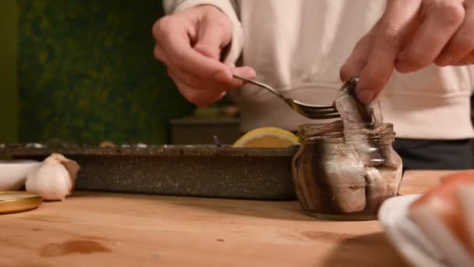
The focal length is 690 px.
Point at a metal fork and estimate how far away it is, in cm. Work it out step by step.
Position in the image: (298, 105)
Endpoints: (233, 75), (337, 117)
Size in the image = sqrt((337 - 233)**2 + (117 - 75)**2) = 112 px
Real size ~ 8.6 cm
Distance from the camera = focal length * real size / size in the image = 690 * 8.6 / 112 = 53.0 cm
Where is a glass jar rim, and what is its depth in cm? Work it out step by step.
Position in the image: (346, 132)
Endpoints: (298, 132), (394, 132)
Size in the image = 394 - 298 = 96 px
Real size ~ 6.4 cm
Distance from the camera = focal length * real size / size in the image = 690 * 6.4 / 96 = 46.0 cm
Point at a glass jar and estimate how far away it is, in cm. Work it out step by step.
Position in the image: (345, 169)
Endpoints: (293, 180), (400, 158)
Size in the image = sqrt((400 - 293)**2 + (180 - 158)**2) = 109 px
Real size ~ 7.2 cm
Distance from the camera = focal length * real size / size in the image = 690 * 7.2 / 109 = 45.6 cm
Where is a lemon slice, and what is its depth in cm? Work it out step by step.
Position in the image: (267, 138)
Endpoints: (234, 143), (297, 137)
Size in the image = sqrt((297 - 234)**2 + (143 - 137)**2) = 63 px
Real size ~ 5.3 cm
Distance from the camera = focal length * real size / size in the image = 690 * 5.3 / 63 = 58.0 cm
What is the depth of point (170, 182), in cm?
56.5
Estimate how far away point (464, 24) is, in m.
0.49
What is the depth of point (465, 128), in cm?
72.2
